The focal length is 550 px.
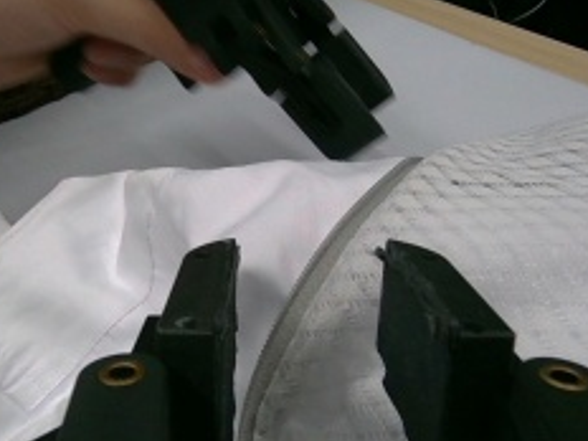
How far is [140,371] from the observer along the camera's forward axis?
0.07 meters

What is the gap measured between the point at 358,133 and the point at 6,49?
142 mm

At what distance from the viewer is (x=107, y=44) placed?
0.709 ft

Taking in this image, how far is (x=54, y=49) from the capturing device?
0.22 meters

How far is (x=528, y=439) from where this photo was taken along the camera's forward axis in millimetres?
61

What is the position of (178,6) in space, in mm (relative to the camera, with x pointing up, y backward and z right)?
(73, -188, -40)

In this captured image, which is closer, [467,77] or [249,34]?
[249,34]

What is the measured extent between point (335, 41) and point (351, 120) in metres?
0.05

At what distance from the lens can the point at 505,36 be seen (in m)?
0.50

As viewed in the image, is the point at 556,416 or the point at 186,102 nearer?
the point at 556,416

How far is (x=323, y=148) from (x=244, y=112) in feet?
0.51

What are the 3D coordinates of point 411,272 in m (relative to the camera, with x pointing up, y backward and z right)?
(-0.008, -0.089, 0.019)

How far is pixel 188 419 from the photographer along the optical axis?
2.85 inches

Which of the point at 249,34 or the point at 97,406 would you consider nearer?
the point at 97,406

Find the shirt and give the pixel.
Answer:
(97, 244)

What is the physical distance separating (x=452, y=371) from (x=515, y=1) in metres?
1.75

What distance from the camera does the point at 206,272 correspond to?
88 mm

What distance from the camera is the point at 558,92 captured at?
0.39 m
